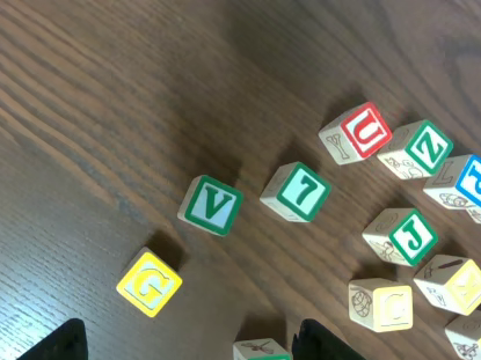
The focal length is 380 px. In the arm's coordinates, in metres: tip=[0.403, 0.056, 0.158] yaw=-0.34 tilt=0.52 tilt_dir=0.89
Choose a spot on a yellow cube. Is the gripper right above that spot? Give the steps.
Yellow cube: at (151, 283)
Spot straight below the gripper: (143, 271)
Gap right in the image: about 0.005 m
Gap up in the image: about -0.007 m
Image right, in the arm's axes = (cos(yaw), sin(yaw)) = (cos(-0.34), sin(-0.34)) = (0.943, -0.333)
Image up, in the arm's axes = (-sin(yaw), cos(yaw)) = (0.333, 0.943)
Move = gap right * image right + gap up * image up = 0.005 * (0.943, -0.333) + (-0.007) * (0.333, 0.943) = (0.002, -0.008) m
Goal = tip + move = (0.403, 0.056) + (0.002, -0.008) = (0.405, 0.048) m
Distance to move = sqrt(0.002^2 + (-0.008)^2) = 0.008 m
Lined up (within 0.02 m)? 0.008 < 0.02, so yes
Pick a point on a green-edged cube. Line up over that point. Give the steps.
Green-edged cube: at (297, 191)
Spot straight below the gripper: (143, 271)
Gap right in the image: about 0.099 m
Gap up in the image: about 0.051 m
Image right, in the arm's axes = (cos(yaw), sin(yaw)) = (cos(-0.34), sin(-0.34)) = (0.943, -0.333)
Image up, in the arm's axes = (-sin(yaw), cos(yaw)) = (0.333, 0.943)
Move = gap right * image right + gap up * image up = 0.099 * (0.943, -0.333) + 0.051 * (0.333, 0.943) = (0.110, 0.015) m
Goal = tip + move = (0.403, 0.056) + (0.110, 0.015) = (0.513, 0.071) m
Distance to move = sqrt(0.110^2 + 0.015^2) = 0.111 m
Already lined up (within 0.02 m)? 0.111 >= 0.02, so no
